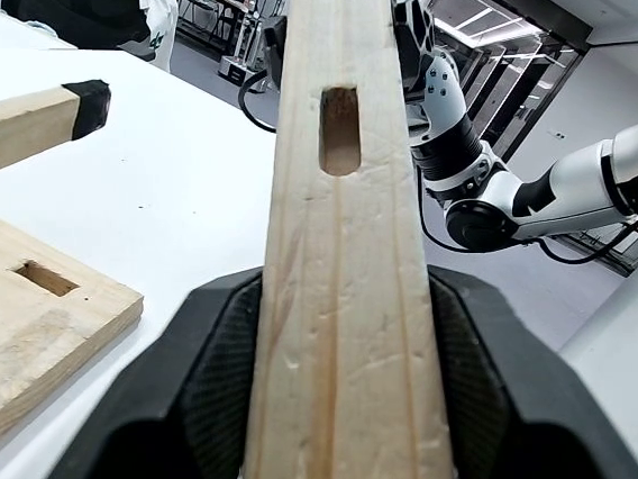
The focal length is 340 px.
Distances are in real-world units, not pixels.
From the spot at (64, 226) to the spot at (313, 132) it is 295 millimeters.
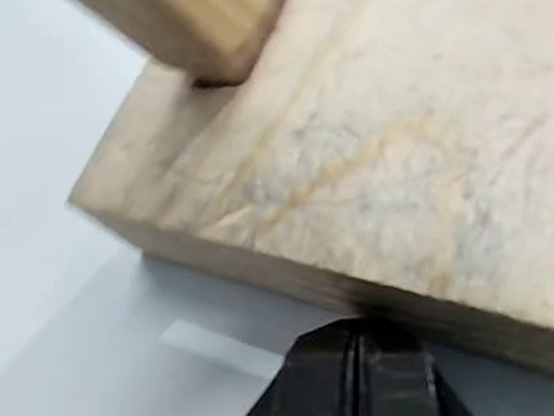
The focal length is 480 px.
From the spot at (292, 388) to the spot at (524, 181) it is 45 millimeters.
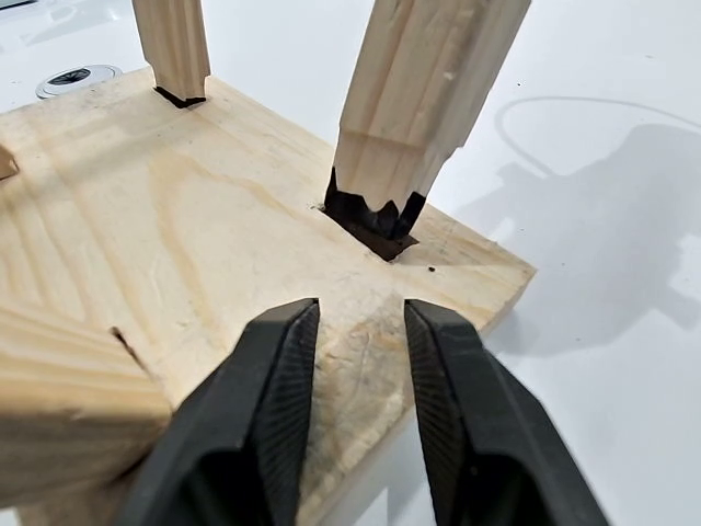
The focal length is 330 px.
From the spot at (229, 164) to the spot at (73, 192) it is 67 millimeters.
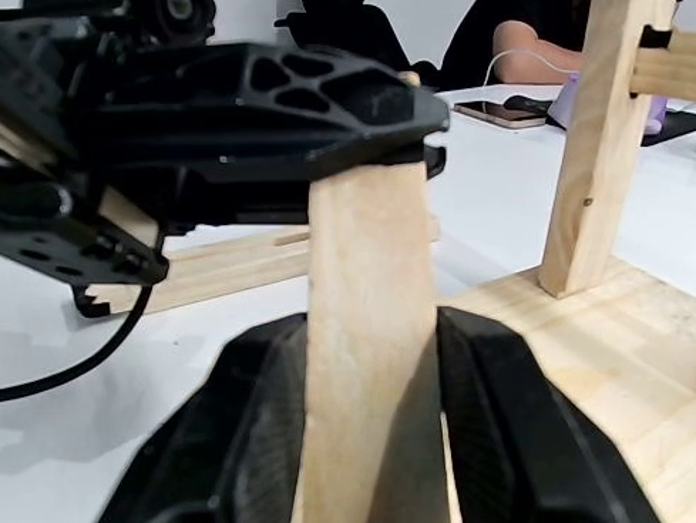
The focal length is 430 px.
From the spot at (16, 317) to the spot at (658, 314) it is 354 millimeters.
